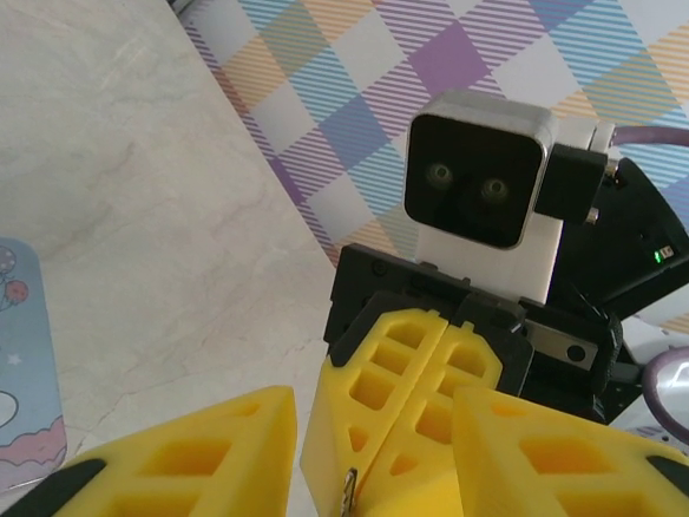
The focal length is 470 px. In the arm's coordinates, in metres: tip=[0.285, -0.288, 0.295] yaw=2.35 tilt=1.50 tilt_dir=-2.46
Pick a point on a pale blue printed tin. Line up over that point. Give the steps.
Pale blue printed tin: at (21, 405)
Where the gripper would land: below the image
Error right in the image ≈ -0.020 m
Error up in the image ≈ 0.083 m
Image right, in the arm's axes = (cos(yaw), sin(yaw)) = (cos(2.35), sin(2.35)) = (-0.703, 0.711)
Image up, in the arm's axes = (-sin(yaw), cos(yaw)) = (-0.711, -0.703)
Move = error right × image right + error up × image up = -0.020 × (-0.703, 0.711) + 0.083 × (-0.711, -0.703) = (-0.045, -0.073) m
Goal = tip + move = (0.285, -0.288) + (-0.045, -0.073) = (0.240, -0.361) m
Length of the move = √((-0.045)² + (-0.073)²) = 0.086 m
Lined up before moving (within 0.02 m)? 0.086 ≥ 0.02, so no
